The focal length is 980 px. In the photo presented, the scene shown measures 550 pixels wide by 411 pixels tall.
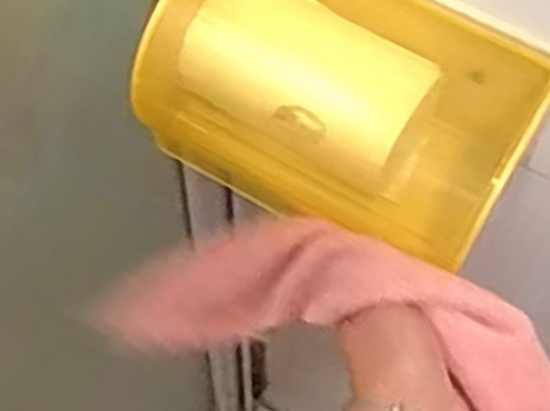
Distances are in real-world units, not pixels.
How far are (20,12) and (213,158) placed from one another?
176 mm

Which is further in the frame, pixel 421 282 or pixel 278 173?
pixel 278 173

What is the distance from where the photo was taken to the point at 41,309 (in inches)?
21.94

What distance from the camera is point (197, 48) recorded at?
0.563 meters

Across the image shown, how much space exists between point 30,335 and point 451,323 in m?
0.241

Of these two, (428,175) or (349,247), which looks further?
(428,175)

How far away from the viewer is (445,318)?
18.28 inches

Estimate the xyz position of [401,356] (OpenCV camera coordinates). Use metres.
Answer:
(0.058, 0.069, 0.449)

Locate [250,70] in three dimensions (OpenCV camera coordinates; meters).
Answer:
(-0.015, -0.080, 0.578)

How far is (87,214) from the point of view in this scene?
0.554 m

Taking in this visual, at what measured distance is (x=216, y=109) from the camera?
1.912 feet

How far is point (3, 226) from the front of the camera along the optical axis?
515 mm

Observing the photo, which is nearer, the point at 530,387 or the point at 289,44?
the point at 530,387

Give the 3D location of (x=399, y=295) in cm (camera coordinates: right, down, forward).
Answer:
(5.8, 4.2, 45.8)

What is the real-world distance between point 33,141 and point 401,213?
211 mm

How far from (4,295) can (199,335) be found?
4.27 inches

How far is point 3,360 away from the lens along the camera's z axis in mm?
551

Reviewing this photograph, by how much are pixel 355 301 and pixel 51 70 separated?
190mm

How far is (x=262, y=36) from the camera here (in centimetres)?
58.3

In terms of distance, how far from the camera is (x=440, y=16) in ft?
1.745

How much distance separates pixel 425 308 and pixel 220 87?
0.193 meters
